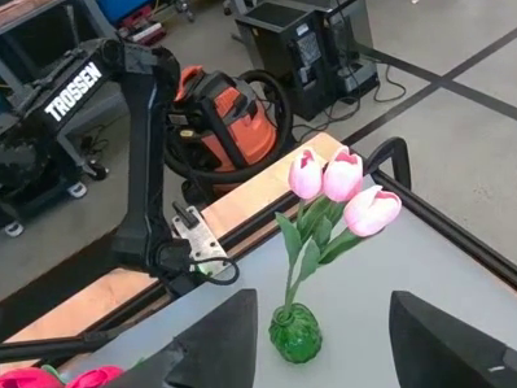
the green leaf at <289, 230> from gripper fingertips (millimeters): 289
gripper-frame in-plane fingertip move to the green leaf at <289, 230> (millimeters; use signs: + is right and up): -9, -83
